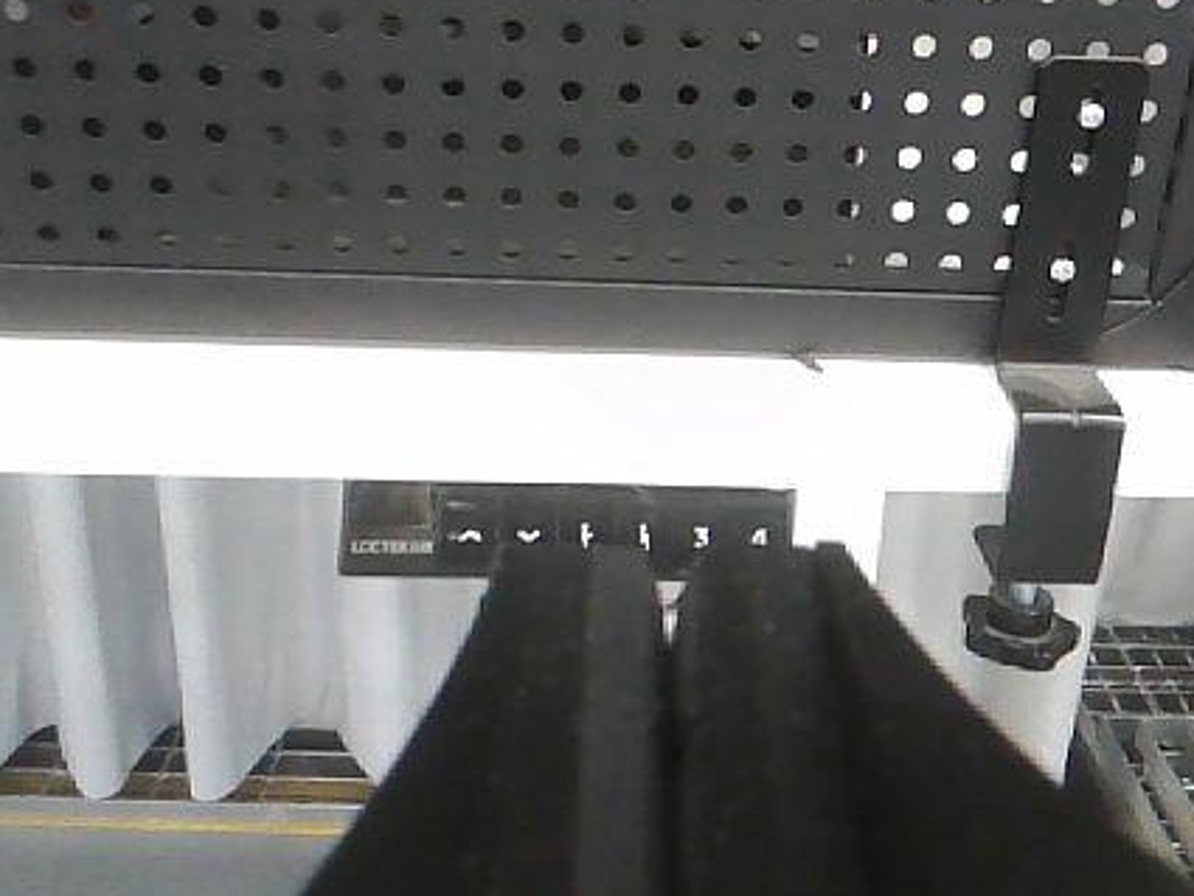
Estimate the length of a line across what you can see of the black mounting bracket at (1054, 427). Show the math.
Physical size ~ 18.1 cm
Opposite edges: (1026, 665), (1098, 60)
Size in the image = sqrt((1098 - 1026)**2 + (665 - 60)**2) = 609 px
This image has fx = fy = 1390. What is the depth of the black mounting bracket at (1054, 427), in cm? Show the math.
Depth = focal length * physical size / size in the image = 1390 * 18.1 / 609 = 41.3 cm
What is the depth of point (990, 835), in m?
0.072
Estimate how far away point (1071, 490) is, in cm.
39.7
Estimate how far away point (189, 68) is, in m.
0.377
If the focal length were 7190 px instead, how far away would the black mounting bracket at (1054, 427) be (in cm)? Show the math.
Depth = focal length * physical size / size in the image = 7190 * 18.1 / 609 = 213.7 cm
